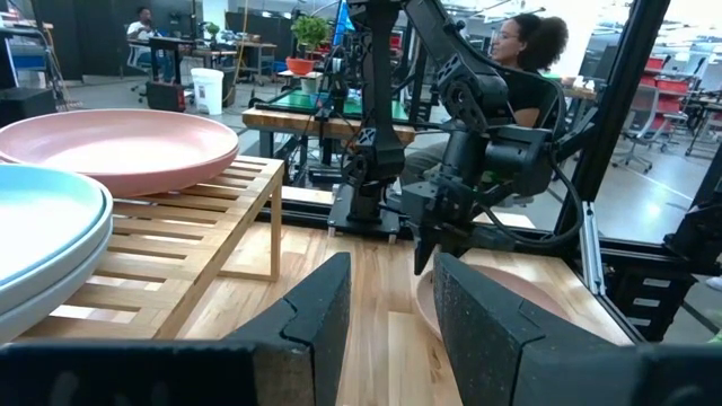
**Question:** sideways offset the pink plate at (151, 151) vs gripper
(Unit: centimeters) Round it.
**Answer:** Left by 22 centimeters.

**Question:** how much to nudge the hand left or right for the blue plate at (51, 199)
(Unit: centimeters) Round it.
**Answer:** Left by 21 centimeters.

**Question:** Moving forward 16 centimeters along where it's aimed, does the hand stay short of the pink plate at (151, 151)? True or false?
**Answer:** True.

